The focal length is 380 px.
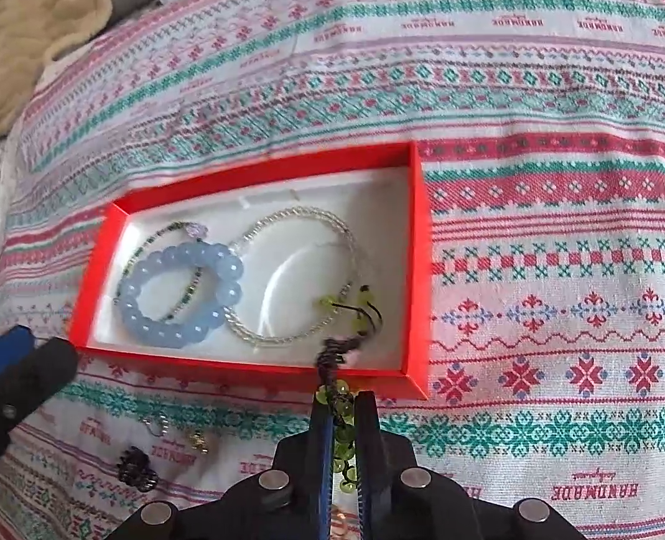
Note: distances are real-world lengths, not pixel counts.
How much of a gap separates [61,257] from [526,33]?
1.368 feet

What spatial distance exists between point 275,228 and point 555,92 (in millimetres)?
195

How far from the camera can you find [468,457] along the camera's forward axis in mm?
130

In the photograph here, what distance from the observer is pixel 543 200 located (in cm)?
17.3

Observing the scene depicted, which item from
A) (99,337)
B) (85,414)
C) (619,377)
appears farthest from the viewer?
(85,414)

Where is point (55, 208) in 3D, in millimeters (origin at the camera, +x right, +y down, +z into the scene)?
(-299, -75, 332)

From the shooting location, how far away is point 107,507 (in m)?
0.17

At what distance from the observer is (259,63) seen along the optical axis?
0.29 meters

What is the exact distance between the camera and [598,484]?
4.29 inches

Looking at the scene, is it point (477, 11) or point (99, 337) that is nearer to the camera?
point (99, 337)

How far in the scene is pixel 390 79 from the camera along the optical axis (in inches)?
8.92

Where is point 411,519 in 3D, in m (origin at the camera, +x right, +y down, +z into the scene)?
(0.016, 0.050, 0.064)

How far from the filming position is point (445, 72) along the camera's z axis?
0.22 meters

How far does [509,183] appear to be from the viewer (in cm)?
18.2

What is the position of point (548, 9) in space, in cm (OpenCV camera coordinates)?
(16.6, -21.3, 21.5)

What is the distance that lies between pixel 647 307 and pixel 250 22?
0.39m

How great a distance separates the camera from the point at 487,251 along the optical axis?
17.3 centimetres

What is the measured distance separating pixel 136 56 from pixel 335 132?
1.085 feet

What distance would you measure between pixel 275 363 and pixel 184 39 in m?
0.38

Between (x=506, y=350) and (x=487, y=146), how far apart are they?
0.371 ft

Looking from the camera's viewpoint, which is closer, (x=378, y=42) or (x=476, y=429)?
(x=476, y=429)

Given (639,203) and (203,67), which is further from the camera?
(203,67)

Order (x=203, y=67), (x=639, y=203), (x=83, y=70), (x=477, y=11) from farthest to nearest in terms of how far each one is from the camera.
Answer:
(x=83, y=70) > (x=203, y=67) > (x=477, y=11) > (x=639, y=203)
